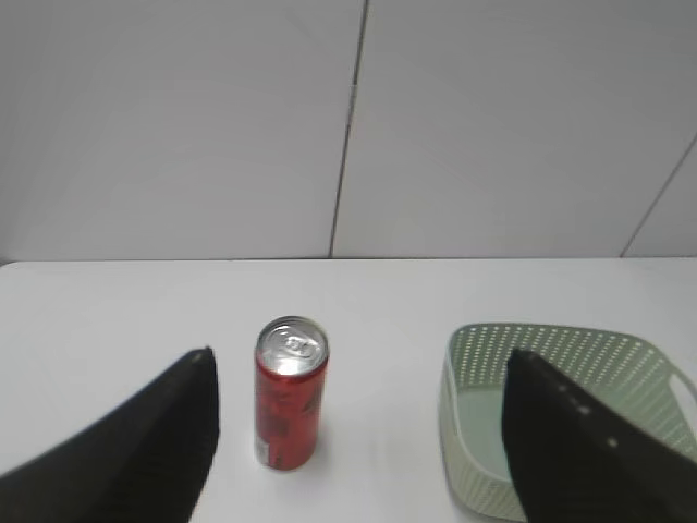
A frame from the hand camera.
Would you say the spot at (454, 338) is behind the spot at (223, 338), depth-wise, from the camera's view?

no

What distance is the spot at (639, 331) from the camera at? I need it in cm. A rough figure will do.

about 62 centimeters

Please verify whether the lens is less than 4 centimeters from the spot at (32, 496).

no

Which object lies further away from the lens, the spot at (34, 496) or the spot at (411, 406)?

the spot at (411, 406)

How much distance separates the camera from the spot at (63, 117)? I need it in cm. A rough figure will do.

about 52 centimeters

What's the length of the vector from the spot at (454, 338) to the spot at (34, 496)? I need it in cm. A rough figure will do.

about 44 centimeters

